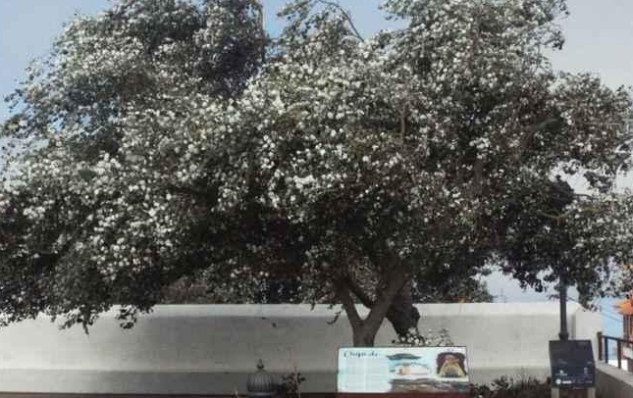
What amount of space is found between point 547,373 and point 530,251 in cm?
616

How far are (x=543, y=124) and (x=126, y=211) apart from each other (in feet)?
17.6

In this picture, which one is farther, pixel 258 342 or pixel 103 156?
pixel 258 342

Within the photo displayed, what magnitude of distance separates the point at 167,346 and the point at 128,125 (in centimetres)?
911

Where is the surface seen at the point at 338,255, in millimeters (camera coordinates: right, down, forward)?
(274, 719, 13831)

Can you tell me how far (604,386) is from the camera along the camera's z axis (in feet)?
59.4

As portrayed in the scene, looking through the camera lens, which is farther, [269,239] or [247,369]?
[247,369]

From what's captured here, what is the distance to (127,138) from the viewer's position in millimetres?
13459

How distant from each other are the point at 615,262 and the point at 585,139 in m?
1.65

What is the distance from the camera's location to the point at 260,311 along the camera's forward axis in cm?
2202

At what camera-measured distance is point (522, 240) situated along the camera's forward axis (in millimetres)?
15591

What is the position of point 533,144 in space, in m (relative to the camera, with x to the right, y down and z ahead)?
(2.85, -0.72, 14.32)

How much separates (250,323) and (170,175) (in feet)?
31.4

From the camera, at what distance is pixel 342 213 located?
43.0 feet

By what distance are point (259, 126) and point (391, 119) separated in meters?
1.79

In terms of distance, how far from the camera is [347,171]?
12124 mm

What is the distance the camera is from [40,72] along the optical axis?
15.7 m

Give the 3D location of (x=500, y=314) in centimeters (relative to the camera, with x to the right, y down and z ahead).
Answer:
(369, 232, 2195)

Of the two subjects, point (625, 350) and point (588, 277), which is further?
point (625, 350)

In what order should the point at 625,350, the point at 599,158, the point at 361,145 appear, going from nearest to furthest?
the point at 361,145
the point at 599,158
the point at 625,350

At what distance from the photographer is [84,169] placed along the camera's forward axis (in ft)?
46.1

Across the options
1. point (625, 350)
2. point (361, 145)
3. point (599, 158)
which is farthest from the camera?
point (625, 350)

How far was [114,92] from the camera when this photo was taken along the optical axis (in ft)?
49.6
